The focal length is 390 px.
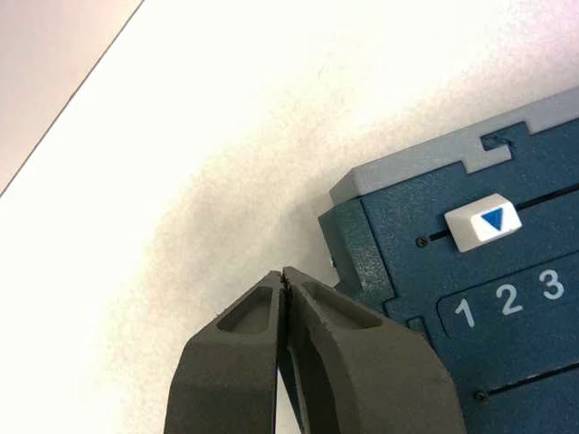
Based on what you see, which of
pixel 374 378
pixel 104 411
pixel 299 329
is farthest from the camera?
pixel 104 411

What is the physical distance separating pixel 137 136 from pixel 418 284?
173 mm

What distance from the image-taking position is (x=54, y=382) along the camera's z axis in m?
0.218

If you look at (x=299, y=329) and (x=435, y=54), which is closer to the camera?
(x=299, y=329)

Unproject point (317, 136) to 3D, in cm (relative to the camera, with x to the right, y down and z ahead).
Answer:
(1.5, -4.6, 22.6)

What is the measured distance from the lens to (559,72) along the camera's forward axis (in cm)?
23.0

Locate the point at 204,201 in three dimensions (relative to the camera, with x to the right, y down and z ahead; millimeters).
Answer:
(-49, -9, 223)

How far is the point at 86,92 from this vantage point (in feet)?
0.735

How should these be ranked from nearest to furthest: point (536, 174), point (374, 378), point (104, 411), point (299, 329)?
1. point (374, 378)
2. point (299, 329)
3. point (536, 174)
4. point (104, 411)

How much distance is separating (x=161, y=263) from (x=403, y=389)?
177 millimetres

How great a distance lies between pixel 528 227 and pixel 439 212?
31mm

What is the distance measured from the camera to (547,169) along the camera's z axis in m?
0.145

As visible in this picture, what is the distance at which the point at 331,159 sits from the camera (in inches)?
8.88

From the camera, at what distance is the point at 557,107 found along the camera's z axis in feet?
0.485

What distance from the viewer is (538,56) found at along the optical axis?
23.0 centimetres

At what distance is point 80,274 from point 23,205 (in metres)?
0.055

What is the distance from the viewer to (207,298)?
8.71 inches

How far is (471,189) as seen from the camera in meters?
0.144

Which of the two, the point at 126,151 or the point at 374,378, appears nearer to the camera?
the point at 374,378

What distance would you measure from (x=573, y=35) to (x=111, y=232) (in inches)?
11.20

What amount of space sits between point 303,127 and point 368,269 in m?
0.110

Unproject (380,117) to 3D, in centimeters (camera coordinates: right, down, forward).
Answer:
(5.1, -5.6, 22.7)

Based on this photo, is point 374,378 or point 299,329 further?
point 299,329
